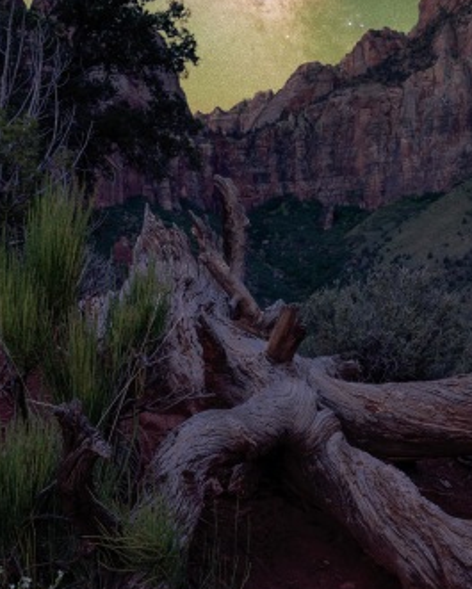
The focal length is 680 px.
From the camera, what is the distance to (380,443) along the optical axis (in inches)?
210

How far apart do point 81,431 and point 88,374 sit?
52 cm

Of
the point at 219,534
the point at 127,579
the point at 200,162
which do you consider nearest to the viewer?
the point at 127,579

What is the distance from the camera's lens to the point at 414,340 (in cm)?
725

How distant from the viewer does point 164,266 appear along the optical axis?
22.7 feet

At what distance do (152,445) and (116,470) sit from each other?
2.01m

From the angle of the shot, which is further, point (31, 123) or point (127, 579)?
point (31, 123)

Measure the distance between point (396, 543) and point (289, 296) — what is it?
5319 cm

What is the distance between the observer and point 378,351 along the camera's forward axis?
24.1 feet

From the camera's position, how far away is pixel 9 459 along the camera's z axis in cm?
321

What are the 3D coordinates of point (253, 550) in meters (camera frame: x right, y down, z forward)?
(0.10, 1.46, 4.36)

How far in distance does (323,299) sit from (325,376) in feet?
10.1

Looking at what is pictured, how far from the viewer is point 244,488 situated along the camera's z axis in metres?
4.81

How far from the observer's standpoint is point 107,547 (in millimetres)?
3229

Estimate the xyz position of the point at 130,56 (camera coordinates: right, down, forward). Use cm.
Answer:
(-247, -561, 1530)

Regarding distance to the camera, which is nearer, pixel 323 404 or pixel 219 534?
pixel 219 534

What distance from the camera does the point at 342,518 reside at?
4.32 metres

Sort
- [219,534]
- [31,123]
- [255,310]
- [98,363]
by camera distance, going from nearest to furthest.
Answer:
[98,363] < [219,534] < [255,310] < [31,123]

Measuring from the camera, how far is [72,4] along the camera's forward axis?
14.7 metres

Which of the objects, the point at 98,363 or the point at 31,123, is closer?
the point at 98,363

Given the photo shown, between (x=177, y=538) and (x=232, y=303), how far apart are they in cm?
446

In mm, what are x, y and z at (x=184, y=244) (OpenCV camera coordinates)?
(-577, -594, 7645)

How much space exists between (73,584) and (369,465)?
190 centimetres
